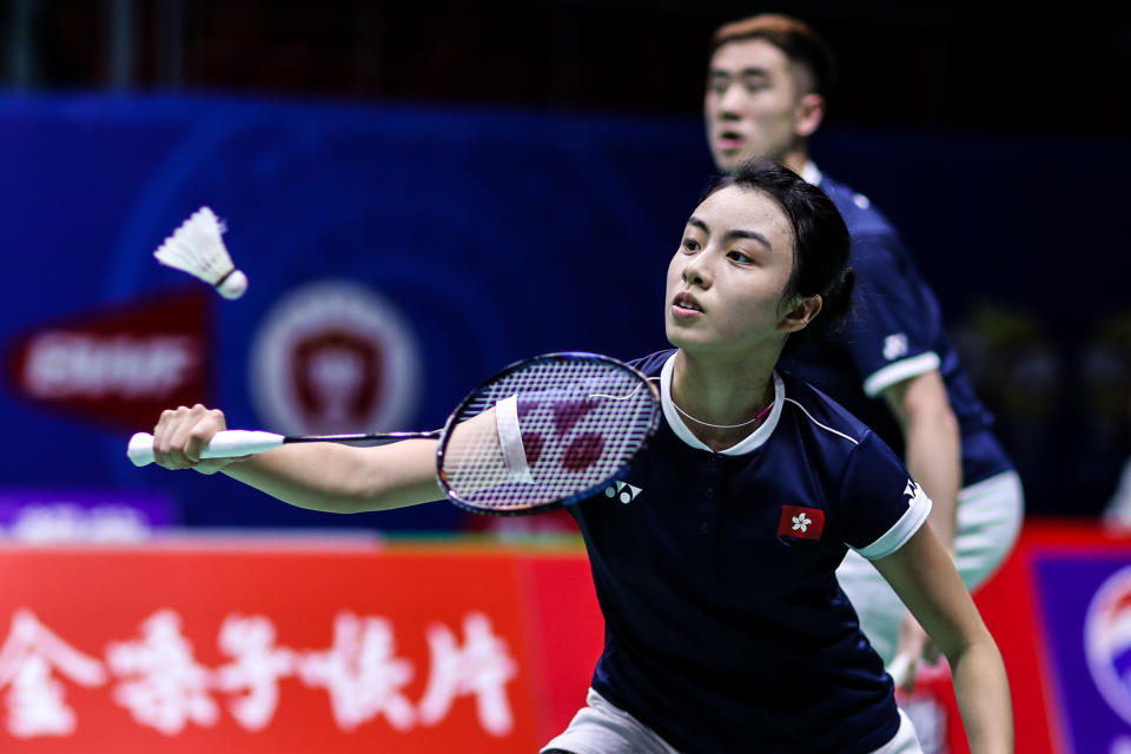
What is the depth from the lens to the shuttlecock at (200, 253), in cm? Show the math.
Edge pixels: (176, 227), (241, 296)
Actual size parallel to the image plane ≈ 16.9 cm
Apparent size = √((241 - 176)² + (296 - 227)²) = 95 px
Focal length ≈ 2950 px
Distance from the camera = focal length · actual size / apparent size = 2950 · 16.9 / 95 = 524.8 cm
